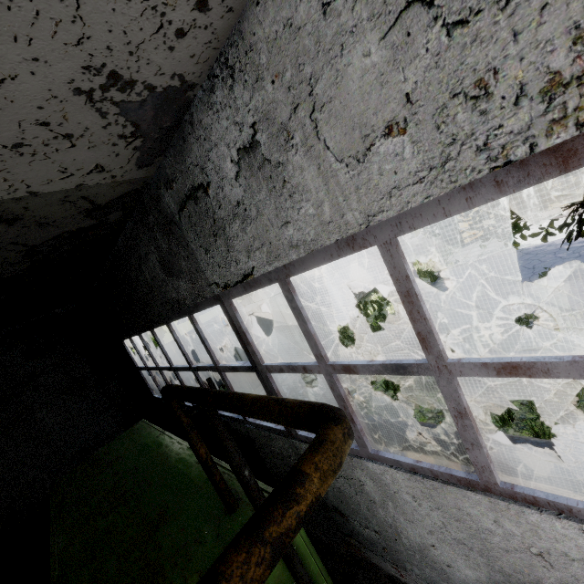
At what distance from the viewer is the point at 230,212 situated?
3174 mm

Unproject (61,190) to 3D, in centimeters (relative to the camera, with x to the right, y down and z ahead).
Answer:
(-256, -113, 324)

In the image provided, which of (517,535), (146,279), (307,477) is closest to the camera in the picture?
(307,477)

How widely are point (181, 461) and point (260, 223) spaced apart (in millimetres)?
4007

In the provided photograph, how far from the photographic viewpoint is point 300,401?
1.33 metres

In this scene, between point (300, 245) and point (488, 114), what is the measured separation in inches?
62.7

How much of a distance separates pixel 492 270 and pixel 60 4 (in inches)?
681

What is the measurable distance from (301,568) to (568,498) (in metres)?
2.12

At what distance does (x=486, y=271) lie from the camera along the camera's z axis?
48.8ft

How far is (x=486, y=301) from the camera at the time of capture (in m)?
11.8

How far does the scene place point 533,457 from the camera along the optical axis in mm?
4098

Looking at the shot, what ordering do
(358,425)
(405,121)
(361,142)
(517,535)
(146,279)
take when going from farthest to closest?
(146,279)
(358,425)
(517,535)
(361,142)
(405,121)

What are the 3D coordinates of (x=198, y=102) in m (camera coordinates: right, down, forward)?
(-0.90, -1.82, 2.80)

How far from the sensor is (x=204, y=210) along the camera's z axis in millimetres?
3477

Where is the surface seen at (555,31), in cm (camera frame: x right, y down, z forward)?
(111, -110, 124)

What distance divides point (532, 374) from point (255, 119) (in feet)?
9.09

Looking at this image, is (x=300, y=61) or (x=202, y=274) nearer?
(x=300, y=61)

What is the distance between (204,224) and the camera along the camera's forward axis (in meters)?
3.60

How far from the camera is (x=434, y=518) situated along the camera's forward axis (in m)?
3.06

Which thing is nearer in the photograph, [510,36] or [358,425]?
[510,36]

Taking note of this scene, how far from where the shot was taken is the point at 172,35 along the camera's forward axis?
80.6 inches

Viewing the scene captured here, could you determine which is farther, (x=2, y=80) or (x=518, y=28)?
(x=2, y=80)

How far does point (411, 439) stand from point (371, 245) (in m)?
4.75
